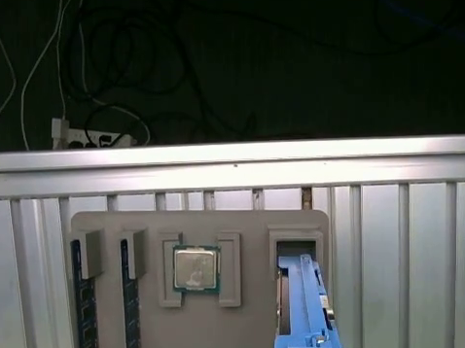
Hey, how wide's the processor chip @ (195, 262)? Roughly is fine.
3 cm
